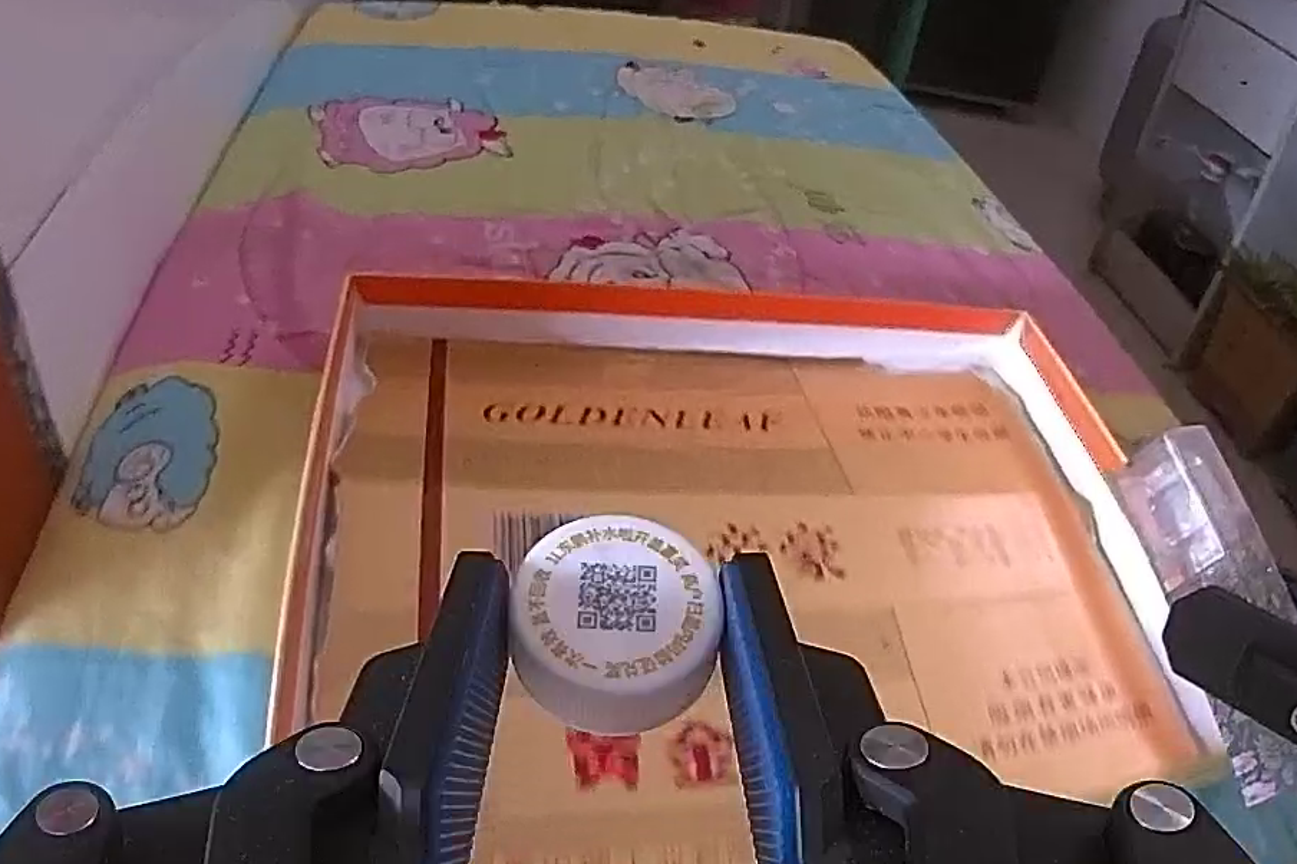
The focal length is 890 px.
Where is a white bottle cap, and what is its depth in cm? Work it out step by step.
Pixel: (616, 619)
Edge pixels: (616, 515), (616, 734)
Apparent size = 734 - 515 = 219 px
Physical size: about 3.0 cm
Depth = focal length * physical size / apparent size = 890 * 3.0 / 219 = 12.2 cm
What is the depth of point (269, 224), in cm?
40.5
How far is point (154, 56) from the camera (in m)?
0.350
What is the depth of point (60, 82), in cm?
25.8
